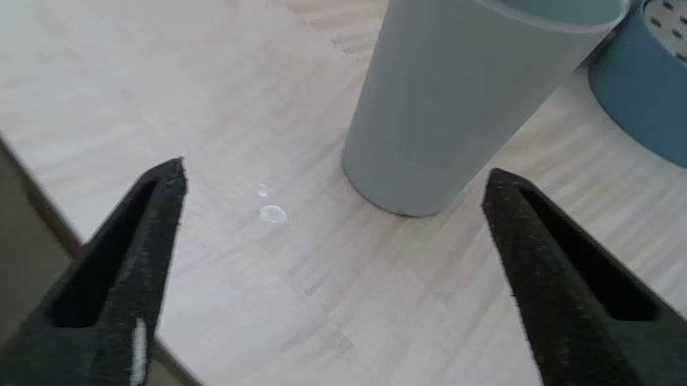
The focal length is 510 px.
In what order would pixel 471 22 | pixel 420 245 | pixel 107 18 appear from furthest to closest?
pixel 107 18, pixel 420 245, pixel 471 22

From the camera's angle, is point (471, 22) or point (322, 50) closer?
point (471, 22)

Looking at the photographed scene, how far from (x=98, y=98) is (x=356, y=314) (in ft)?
0.539

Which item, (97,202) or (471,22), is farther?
(97,202)

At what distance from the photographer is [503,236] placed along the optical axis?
0.126 meters

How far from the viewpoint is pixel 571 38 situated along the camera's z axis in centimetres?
17.3

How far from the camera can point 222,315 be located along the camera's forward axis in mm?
192

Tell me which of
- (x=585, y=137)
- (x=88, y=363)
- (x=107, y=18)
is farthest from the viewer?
(x=585, y=137)

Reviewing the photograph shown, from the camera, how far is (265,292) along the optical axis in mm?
204

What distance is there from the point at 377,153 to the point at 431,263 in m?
0.057

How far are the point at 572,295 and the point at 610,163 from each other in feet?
0.862

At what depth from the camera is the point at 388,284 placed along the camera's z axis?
0.224 m

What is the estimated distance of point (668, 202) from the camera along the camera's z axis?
1.036 feet

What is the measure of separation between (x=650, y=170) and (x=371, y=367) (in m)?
0.237

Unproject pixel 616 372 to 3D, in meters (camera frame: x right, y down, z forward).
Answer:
(0.041, 0.027, 0.081)

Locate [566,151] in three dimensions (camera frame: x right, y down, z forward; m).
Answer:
(0.134, -0.025, 0.322)

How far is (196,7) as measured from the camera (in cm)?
31.3

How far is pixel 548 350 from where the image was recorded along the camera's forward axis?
0.337ft

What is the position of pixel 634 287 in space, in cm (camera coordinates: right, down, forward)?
(5.1, 1.7, 9.5)

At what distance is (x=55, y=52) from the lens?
0.254m

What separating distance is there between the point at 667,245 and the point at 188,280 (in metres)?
0.256

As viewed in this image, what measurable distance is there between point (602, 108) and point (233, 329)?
0.296 metres

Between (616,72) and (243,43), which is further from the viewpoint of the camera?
(616,72)
